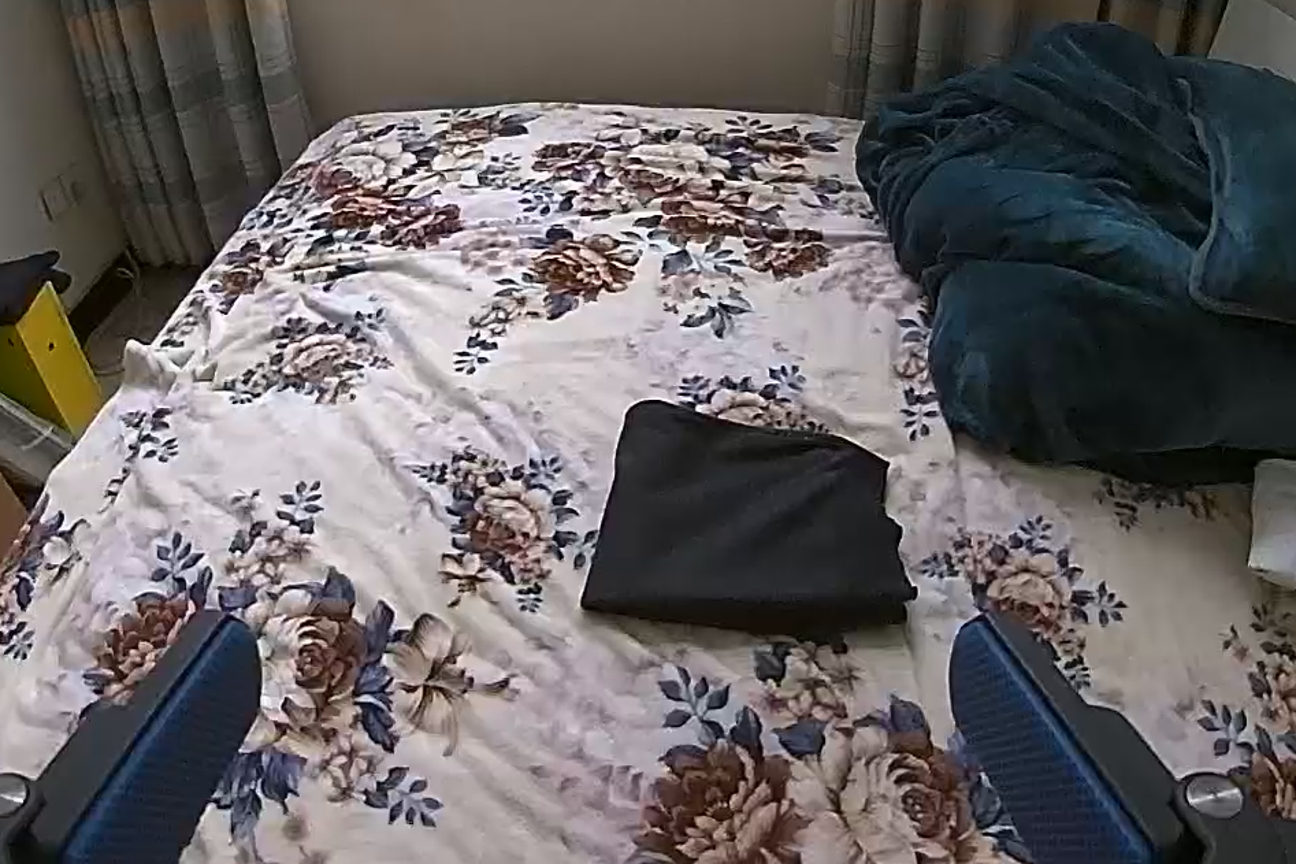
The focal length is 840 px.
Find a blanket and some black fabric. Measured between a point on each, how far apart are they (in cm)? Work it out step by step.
Blanket: pixel (1176, 264), depth ≈ 82.9 cm
Black fabric: pixel (727, 525), depth ≈ 83.9 cm
Difference in the image plane ≈ 62.6 cm
Depth difference = 83.9 - 82.9 = 1.0 cm
Straight-line distance = sqrt(difference in the image plane^2 + depth difference^2) = sqrt(62.6^2 + 1.0^2) = 62.6 cm
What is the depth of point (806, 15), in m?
1.74
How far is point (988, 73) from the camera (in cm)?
116.0
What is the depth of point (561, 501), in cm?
87.2
